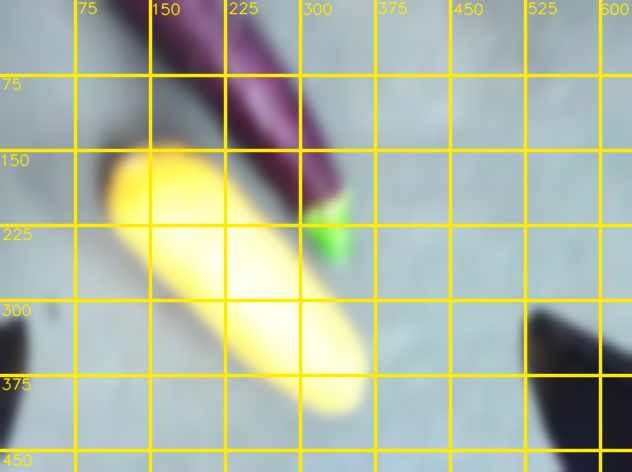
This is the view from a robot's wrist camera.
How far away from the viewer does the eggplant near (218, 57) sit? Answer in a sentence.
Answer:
The camera depth at the eggplant near (218, 57) is 283 mm.
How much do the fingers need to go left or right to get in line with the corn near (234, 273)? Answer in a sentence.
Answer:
The lateral shift required before the jaws line up with the corn near (234, 273) is 16 mm to the left.
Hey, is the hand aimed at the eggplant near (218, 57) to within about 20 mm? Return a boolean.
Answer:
false
